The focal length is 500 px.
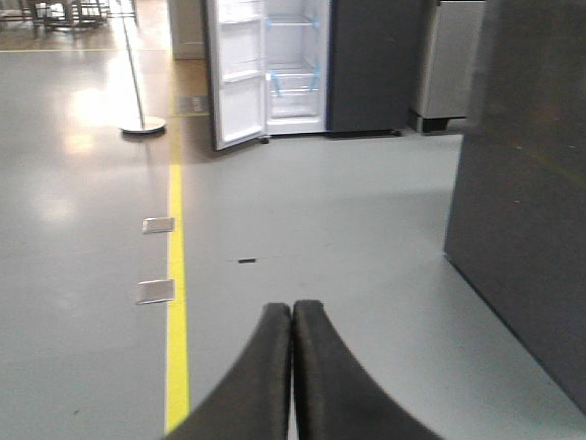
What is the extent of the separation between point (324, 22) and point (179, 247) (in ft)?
5.083

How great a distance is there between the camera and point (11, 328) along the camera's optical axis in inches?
57.35

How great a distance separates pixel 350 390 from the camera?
7.9 cm

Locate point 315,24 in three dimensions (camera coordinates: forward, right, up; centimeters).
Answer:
(278.7, 12.7, 109.6)

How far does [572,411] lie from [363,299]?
0.612 m

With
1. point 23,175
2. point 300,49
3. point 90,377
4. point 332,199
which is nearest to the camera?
point 90,377

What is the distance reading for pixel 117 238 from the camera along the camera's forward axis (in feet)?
6.216

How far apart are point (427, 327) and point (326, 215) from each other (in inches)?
28.72

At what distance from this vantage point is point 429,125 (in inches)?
119.14

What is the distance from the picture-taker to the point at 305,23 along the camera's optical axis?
2.986 m

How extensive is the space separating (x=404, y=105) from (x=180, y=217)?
5.027 ft

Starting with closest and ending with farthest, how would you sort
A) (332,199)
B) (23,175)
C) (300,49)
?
(332,199), (23,175), (300,49)

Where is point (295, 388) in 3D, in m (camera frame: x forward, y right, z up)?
(0.099, 0.000, -0.033)

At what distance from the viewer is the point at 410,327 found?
148.0 cm

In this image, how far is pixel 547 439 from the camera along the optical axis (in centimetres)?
116.4

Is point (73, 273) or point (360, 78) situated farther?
point (360, 78)

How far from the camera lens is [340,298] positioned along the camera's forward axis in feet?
5.235

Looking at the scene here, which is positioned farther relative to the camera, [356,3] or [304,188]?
[356,3]

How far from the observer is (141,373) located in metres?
1.315

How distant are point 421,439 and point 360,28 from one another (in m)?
2.789

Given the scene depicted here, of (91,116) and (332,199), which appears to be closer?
(332,199)

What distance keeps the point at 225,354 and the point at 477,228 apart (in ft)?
2.858

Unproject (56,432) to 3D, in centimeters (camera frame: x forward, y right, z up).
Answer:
(116.0, -53.8, -48.2)
